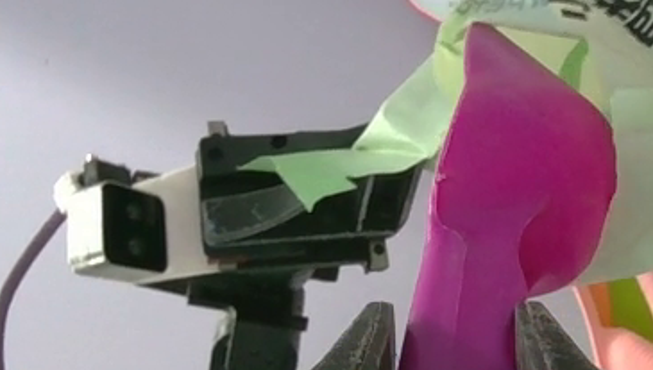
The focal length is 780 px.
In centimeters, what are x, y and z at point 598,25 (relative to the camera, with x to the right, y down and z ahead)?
(7.2, -4.2, 19.9)

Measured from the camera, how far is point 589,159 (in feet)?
0.602

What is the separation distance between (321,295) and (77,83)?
0.393m

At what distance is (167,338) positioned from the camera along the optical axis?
3.267 ft

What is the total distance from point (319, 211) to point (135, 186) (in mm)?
93

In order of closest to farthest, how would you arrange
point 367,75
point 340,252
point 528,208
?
1. point 528,208
2. point 340,252
3. point 367,75

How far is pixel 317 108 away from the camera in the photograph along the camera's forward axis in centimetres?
98.8

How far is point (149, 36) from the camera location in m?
1.007

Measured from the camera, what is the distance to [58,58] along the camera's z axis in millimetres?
1019

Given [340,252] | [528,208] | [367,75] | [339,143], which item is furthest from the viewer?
[367,75]

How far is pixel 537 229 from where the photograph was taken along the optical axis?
169 millimetres

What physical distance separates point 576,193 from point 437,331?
67 millimetres

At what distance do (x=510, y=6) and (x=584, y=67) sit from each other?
33 mm

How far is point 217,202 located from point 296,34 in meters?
0.627

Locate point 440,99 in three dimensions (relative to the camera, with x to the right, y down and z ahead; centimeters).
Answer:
(4.0, -3.0, 27.1)

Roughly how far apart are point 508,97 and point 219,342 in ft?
1.201

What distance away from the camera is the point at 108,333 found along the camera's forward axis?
100.4cm

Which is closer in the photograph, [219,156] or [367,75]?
[219,156]

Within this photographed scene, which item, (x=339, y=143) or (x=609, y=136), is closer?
(x=609, y=136)

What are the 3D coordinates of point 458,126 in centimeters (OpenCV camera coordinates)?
(3.2, -1.4, 18.5)

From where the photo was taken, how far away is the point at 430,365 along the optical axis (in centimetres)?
12.4

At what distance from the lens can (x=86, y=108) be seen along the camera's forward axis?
1017 millimetres

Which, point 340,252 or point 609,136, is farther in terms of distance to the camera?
point 340,252
